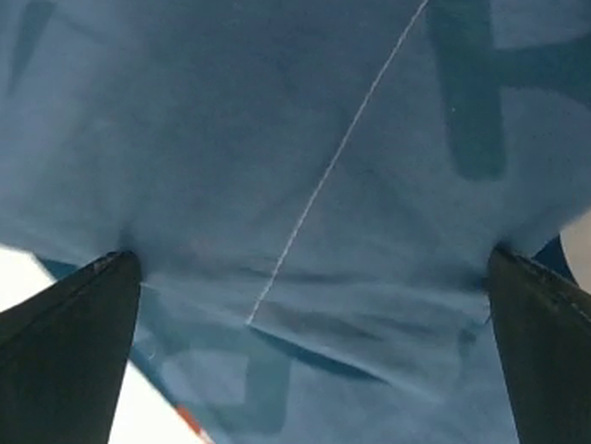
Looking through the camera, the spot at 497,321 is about 14.5 cm away.
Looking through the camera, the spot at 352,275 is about 15.2 cm away.
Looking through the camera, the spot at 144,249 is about 16.0 cm away.
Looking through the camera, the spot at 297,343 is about 16.4 cm away.
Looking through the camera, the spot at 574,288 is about 11.8 cm away.
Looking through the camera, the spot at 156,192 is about 15.6 cm away.
